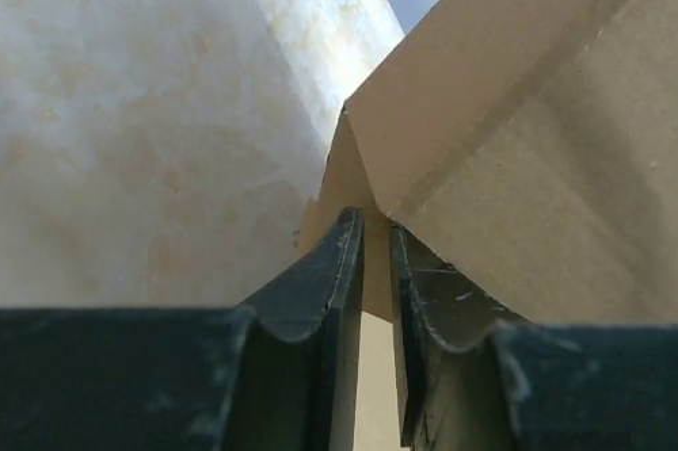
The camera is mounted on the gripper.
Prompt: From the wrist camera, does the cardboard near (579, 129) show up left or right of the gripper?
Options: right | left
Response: right

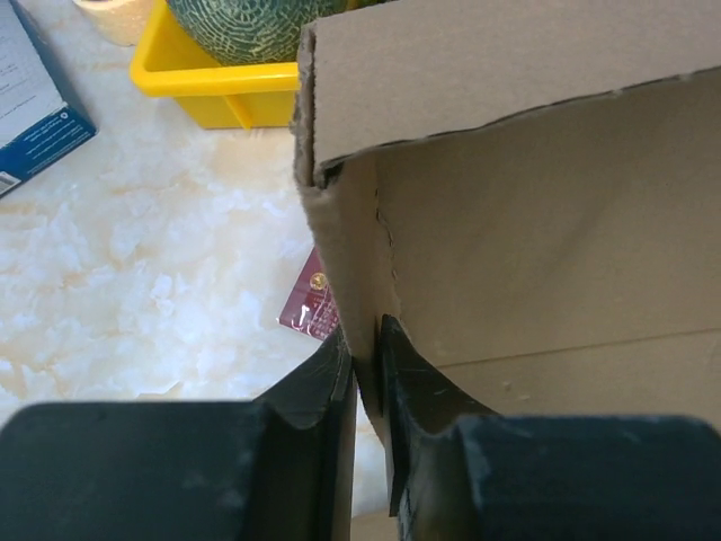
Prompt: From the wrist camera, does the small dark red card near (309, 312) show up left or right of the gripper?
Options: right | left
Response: left

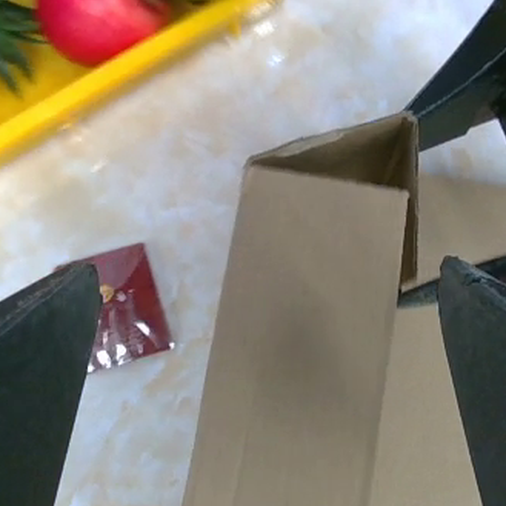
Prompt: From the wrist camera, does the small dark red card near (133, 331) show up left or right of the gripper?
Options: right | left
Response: left

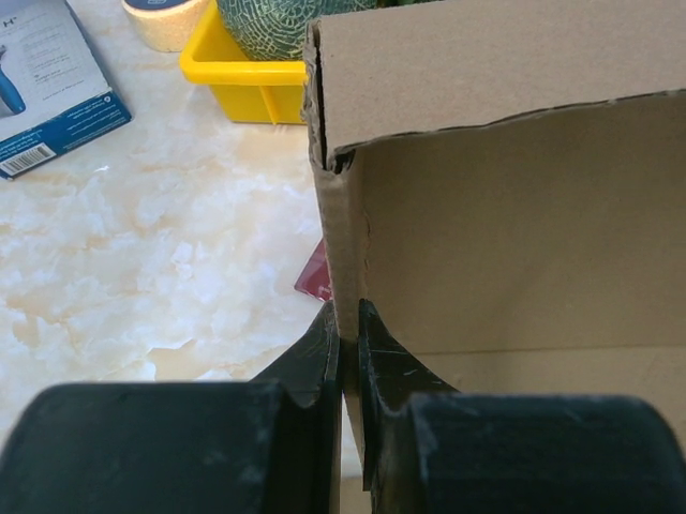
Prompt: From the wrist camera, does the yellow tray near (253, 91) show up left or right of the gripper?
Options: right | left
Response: left

